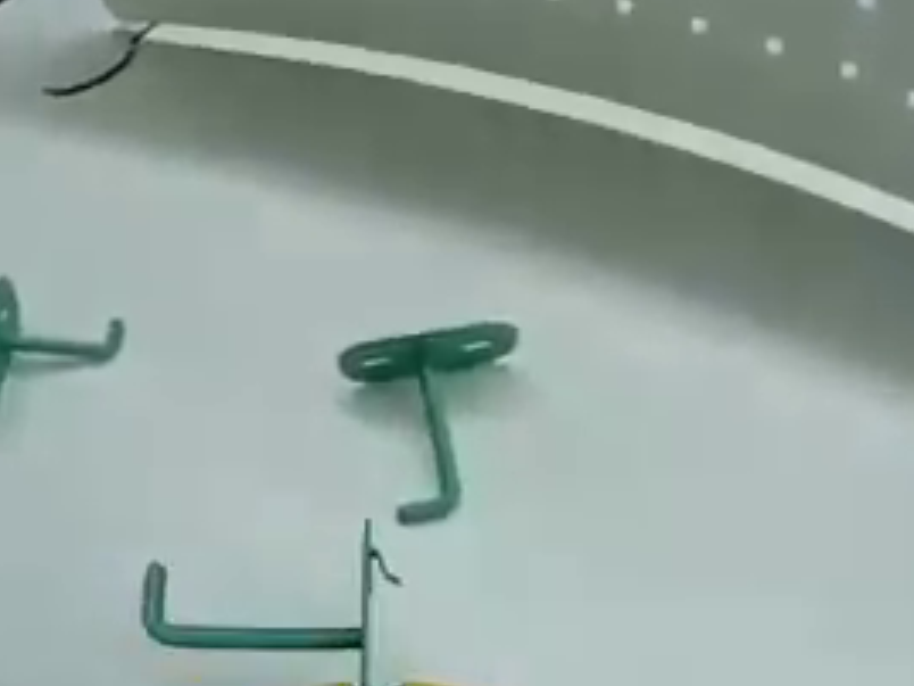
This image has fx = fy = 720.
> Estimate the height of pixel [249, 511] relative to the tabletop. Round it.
0.00 m
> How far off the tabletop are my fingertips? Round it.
0.02 m
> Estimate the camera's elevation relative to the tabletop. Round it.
0.15 m
